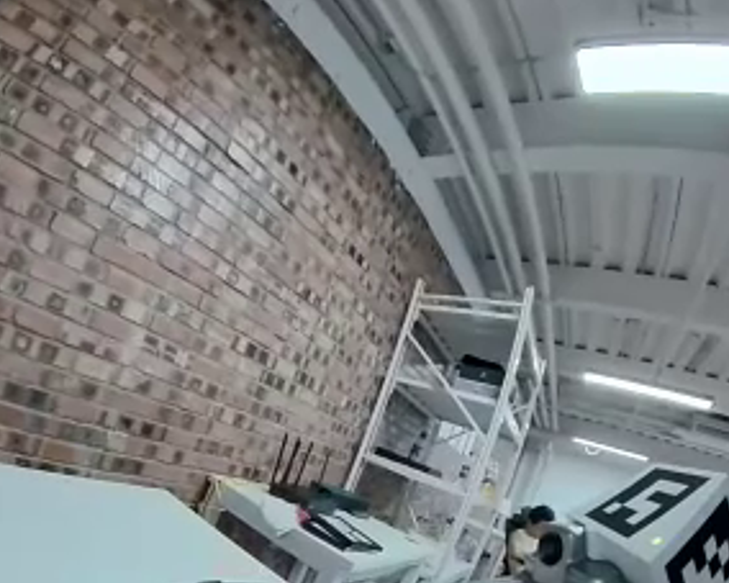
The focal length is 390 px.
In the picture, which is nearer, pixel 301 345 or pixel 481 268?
pixel 301 345

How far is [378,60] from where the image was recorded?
234.9cm

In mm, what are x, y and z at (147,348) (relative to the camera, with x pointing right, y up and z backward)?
(-593, -138, -965)

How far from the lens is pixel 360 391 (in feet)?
6.765

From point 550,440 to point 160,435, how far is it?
20.323 feet

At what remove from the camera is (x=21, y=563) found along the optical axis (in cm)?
23.7

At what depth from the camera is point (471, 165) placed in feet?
8.174

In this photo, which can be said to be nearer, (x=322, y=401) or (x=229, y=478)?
(x=229, y=478)

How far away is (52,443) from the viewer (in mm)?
705

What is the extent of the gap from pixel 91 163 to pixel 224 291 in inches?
22.01

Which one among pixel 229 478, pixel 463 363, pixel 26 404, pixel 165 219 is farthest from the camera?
pixel 463 363

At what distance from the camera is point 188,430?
1095 millimetres

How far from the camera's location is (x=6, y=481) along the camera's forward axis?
0.389m

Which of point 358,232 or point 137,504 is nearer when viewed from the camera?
point 137,504

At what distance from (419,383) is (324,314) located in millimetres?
783

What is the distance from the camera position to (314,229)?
1621 mm

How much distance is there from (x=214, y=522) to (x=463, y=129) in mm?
2196

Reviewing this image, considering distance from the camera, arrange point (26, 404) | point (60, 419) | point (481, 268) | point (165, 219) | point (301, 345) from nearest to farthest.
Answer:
point (26, 404)
point (60, 419)
point (165, 219)
point (301, 345)
point (481, 268)

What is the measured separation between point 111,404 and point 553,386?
225.86 inches

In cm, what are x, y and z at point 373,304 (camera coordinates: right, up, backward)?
(4.7, -6.5, -210.3)

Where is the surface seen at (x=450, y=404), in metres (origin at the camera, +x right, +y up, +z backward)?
(0.527, -0.641, -2.329)

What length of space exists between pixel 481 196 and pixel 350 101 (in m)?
1.244

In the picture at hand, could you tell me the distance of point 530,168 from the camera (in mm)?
2367
